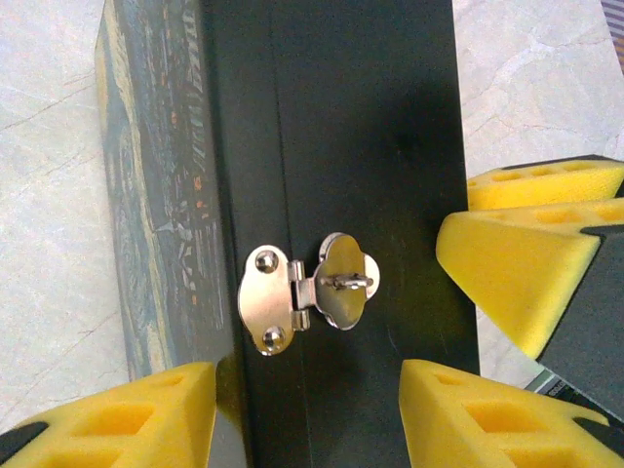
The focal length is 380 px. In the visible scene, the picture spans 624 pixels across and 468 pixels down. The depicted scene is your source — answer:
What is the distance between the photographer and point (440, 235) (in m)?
0.11

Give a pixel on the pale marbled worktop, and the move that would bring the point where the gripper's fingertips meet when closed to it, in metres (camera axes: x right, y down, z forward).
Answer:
[49, 195], offset (-0.153, -0.059, 0.132)

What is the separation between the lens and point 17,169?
8.62 inches

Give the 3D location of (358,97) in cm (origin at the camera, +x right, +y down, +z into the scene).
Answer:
(1.4, -3.7, 10.2)

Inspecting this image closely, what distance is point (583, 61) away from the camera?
15.67 inches

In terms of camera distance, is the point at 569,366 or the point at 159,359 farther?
the point at 159,359

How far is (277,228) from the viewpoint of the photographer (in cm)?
8.6

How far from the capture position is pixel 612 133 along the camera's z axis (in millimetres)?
416

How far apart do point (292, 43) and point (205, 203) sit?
4.4 cm

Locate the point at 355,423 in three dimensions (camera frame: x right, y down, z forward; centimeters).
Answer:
(1.2, 4.8, 9.6)

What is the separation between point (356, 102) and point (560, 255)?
0.06m

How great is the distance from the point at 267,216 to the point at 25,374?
22.4cm

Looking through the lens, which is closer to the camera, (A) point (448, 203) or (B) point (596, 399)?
(B) point (596, 399)

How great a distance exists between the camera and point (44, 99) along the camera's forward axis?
224 millimetres

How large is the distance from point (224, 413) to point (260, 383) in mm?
14

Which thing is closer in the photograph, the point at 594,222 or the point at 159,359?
the point at 594,222

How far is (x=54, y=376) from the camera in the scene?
226 millimetres

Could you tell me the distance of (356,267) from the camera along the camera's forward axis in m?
0.10

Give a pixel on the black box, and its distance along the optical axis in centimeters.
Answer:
[360, 127], 10.2 centimeters
